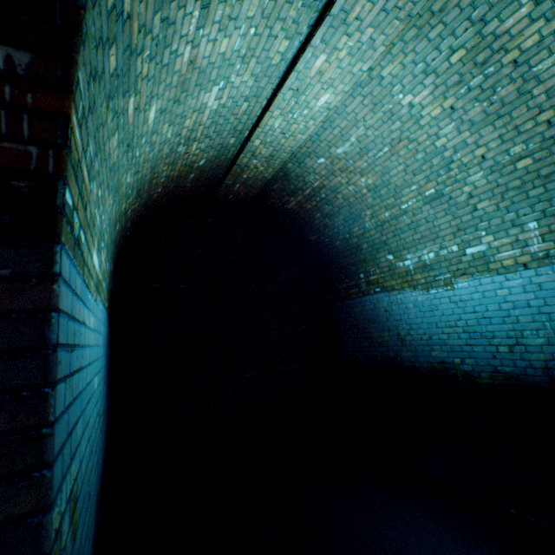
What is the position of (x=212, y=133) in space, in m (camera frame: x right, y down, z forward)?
(-0.89, -1.96, 3.77)

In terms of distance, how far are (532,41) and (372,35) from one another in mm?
1532

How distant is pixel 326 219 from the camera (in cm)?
593

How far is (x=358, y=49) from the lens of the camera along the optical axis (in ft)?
9.66

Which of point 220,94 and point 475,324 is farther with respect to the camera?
point 475,324

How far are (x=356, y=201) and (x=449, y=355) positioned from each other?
301 cm

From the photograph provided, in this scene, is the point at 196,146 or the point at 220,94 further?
the point at 196,146

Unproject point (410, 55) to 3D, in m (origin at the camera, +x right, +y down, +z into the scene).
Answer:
(1.49, -2.49, 3.11)

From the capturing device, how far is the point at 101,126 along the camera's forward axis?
1393 mm

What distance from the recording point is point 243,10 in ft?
7.47

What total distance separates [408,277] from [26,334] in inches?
200

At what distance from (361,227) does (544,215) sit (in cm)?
265

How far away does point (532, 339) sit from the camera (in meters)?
3.44

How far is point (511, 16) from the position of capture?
2629mm

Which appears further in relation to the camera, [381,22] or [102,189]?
[381,22]

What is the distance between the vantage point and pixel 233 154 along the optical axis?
4.59 meters

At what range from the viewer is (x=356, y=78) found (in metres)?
3.29

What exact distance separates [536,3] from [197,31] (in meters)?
3.04

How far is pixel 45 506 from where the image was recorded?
2.11ft

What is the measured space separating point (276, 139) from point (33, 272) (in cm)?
408

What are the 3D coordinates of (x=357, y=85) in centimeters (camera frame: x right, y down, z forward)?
(101, -242, 350)

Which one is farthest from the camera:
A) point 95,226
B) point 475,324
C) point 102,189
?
point 475,324

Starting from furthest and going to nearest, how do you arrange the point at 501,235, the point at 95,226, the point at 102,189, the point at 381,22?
the point at 501,235 → the point at 381,22 → the point at 102,189 → the point at 95,226
